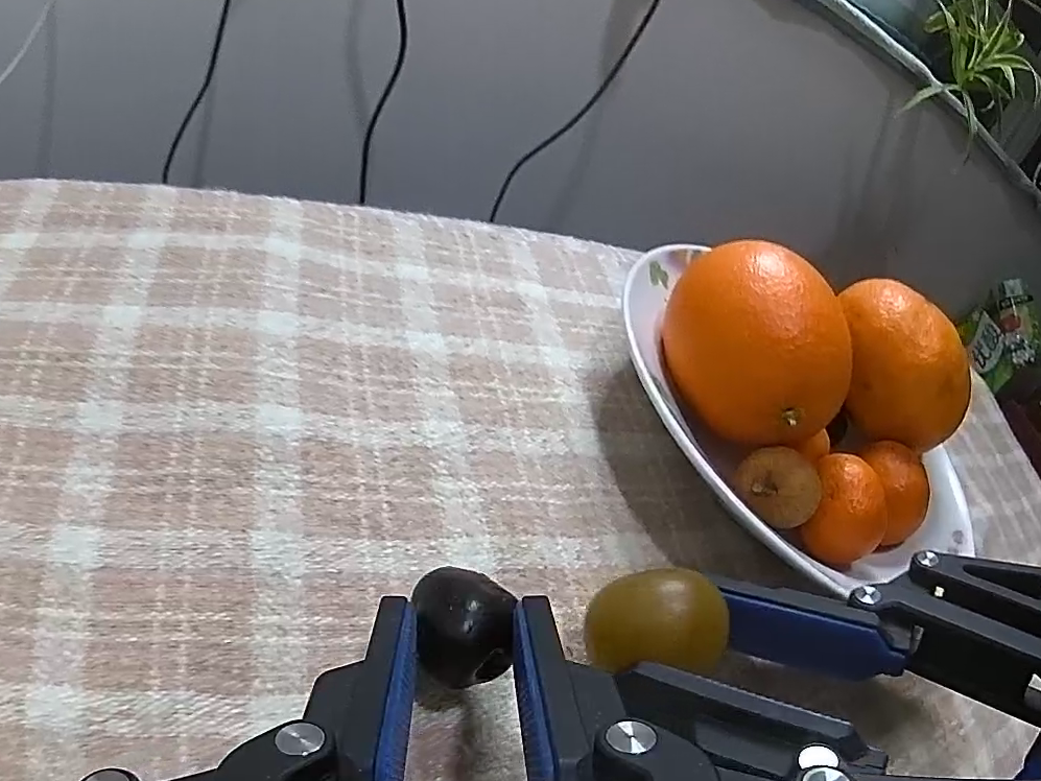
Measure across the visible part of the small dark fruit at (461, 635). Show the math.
Physical span ≈ 2.5 cm
Edge pixels: (458, 689), (466, 571)
Span in the image = √((466 − 458)² + (689 − 571)²) = 118 px
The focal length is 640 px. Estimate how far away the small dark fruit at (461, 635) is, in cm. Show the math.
Distance = focal length × physical span / span in the image = 640 × 2.5 / 118 = 13.6 cm
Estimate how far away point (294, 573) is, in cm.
14.2
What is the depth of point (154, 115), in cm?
33.9
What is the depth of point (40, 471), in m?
0.132
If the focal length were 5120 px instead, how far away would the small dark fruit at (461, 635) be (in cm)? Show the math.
Distance = focal length × physical span / span in the image = 5120 × 2.5 / 118 = 108.5 cm
